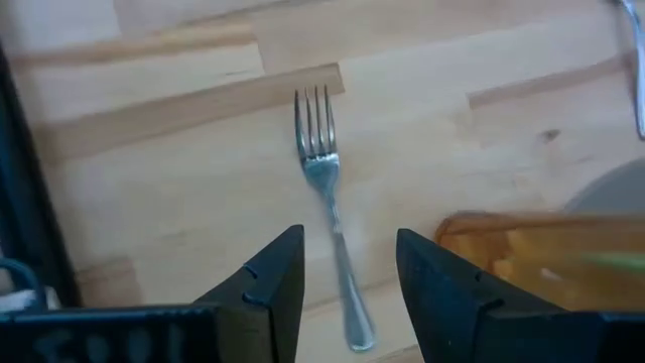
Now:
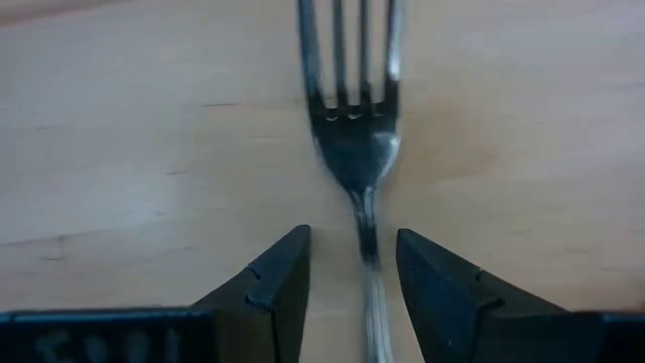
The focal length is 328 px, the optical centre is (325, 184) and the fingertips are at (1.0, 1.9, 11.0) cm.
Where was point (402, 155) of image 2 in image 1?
[343, 172]
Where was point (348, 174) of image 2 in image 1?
[318, 183]
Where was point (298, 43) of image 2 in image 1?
[293, 126]
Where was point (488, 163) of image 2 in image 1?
[383, 170]
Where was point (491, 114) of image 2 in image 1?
[379, 149]
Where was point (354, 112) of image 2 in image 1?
[318, 155]
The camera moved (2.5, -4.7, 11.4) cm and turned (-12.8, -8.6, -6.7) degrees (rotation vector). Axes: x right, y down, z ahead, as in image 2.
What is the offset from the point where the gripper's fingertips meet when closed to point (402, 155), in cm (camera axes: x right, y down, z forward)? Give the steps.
In image 1: (343, 172)
Lens distortion: small
Corrected for the turn = (343, 172) rotated by (12.8, 8.6, 6.7) degrees = (401, 101)
Shift in y = 101 - 155 = -54 px
Pixels from centre = 101 - 184 = -83 px
Depth = (focal length × move down - pixels from centre × move ahead) / shift = (328 × (-4.7) - (-83) × 11.4) / (-54) = (-1541.6 - (-946.2)) / (-54) = -595.4 / (-54) = 11.0 cm
Right of the camera = (x - centre x) × depth / focal length = (402 - 325) × 11.0 / 328 = 2.6 cm
Down from the camera = (y - centre y) × depth / focal length = (155 - 184) × 11.0 / 328 = -1.0 cm
From the fingertips = (right, down, depth) - fingertips = (2.6, -1.0, 11.0) - (1.0, 1.9, 11.0) = (1.6, -2.9, 0.0) cm
Would closing now pinch that exact spot? no
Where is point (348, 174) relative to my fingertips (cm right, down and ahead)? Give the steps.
In image 1: (318, 183)
Lens distortion: small
Corrected for the turn = (318, 183) rotated by (12.8, 8.6, 6.7) degrees = (373, 110)
Shift in y = 110 - 174 = -64 px
Pixels from centre = 110 - 184 = -74 px
Depth = (focal length × move down - pixels from centre × move ahead) / shift = (328 × (-4.7) - (-74) × 11.4) / (-64) = (-1541.6 - (-843.6)) / (-64) = -698 / (-64) = 10.9 cm
Right of the camera = (x - centre x) × depth / focal length = (348 - 325) × 10.9 / 328 = 0.8 cm
Down from the camera = (y - centre y) × depth / focal length = (174 - 184) × 10.9 / 328 = -0.3 cm
From the fingertips = (right, down, depth) - fingertips = (0.8, -0.3, 10.9) - (1.0, 1.9, 11.0) = (-0.2, -2.2, -0.1) cm
Would closing now pinch that exact spot? no
